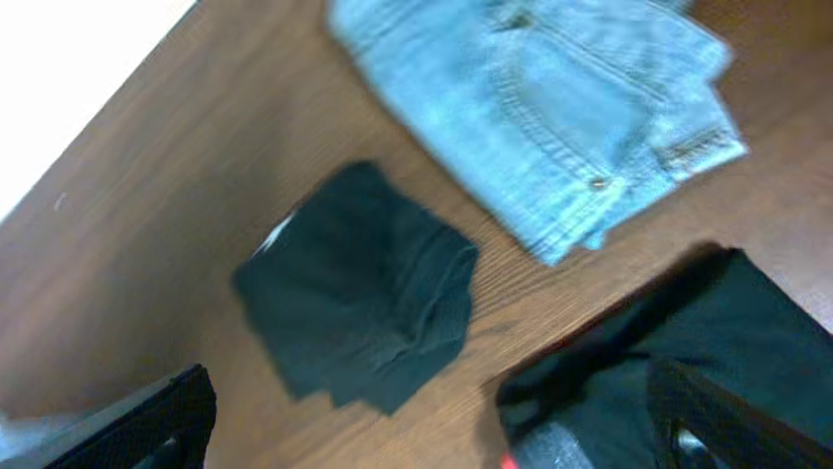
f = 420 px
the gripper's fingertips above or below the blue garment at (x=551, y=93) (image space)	below
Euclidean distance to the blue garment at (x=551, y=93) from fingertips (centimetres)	21.5
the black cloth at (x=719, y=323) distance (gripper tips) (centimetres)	21.7
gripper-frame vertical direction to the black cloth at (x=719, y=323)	down
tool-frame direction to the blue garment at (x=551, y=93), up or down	up
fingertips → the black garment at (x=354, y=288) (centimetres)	19.7
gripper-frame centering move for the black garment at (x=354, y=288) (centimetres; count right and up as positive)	(-4.1, -8.3)
